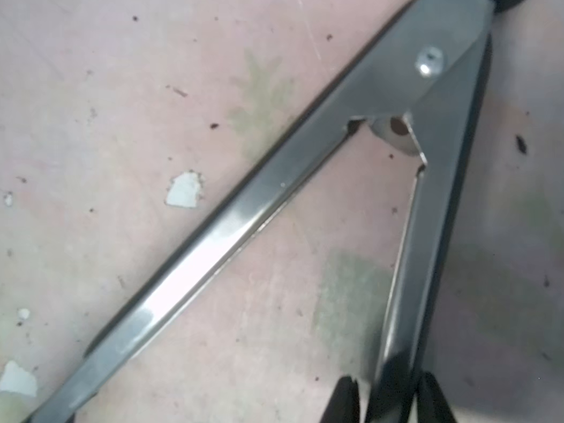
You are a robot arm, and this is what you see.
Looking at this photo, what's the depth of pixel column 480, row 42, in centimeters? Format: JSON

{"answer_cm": 6.6}

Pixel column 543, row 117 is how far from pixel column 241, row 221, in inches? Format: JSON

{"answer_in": 3.1}

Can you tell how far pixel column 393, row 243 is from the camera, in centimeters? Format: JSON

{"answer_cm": 9.4}

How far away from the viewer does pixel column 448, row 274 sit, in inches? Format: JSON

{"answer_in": 3.5}

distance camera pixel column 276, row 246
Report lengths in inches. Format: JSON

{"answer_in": 4.2}

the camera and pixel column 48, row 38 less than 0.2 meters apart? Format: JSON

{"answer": true}

